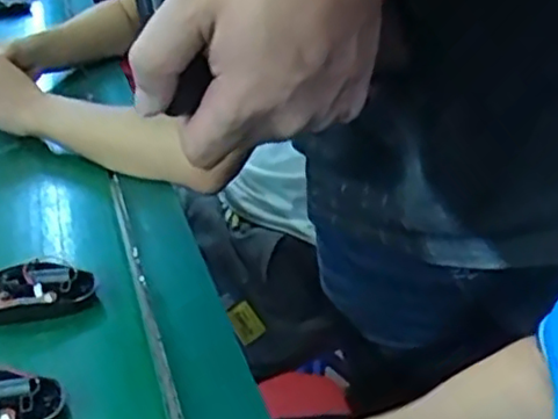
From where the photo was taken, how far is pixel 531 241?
508mm

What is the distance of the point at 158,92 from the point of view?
34.1 cm

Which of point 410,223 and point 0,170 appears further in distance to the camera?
point 0,170

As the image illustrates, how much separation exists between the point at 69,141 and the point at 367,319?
0.392 m

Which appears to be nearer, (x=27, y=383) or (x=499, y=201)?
(x=27, y=383)

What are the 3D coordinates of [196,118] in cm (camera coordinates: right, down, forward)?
(-4.0, -4.4, 36.0)

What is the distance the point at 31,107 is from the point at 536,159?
57.1 cm

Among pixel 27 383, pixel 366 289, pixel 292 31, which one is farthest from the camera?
pixel 366 289

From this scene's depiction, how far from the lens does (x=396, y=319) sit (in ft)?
2.210

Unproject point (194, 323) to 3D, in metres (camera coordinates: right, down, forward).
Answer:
(-0.065, 0.087, 0.554)

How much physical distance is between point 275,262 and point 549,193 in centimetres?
48.8

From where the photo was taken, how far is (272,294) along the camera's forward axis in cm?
93.9

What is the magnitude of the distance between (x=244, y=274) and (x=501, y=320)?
41.4 centimetres

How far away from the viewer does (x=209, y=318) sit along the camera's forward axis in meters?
0.558

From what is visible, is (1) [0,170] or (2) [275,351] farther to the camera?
(2) [275,351]

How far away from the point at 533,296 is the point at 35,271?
14.57 inches

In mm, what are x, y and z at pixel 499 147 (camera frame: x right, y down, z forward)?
(133, -36, 459)

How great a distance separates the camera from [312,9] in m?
0.340

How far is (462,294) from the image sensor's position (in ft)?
1.935

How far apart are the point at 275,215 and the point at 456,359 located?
387 millimetres

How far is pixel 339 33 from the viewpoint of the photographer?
34.9 cm

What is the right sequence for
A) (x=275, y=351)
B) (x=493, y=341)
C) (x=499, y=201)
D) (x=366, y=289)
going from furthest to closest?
(x=275, y=351) > (x=366, y=289) > (x=493, y=341) > (x=499, y=201)

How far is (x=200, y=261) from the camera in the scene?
1.988ft
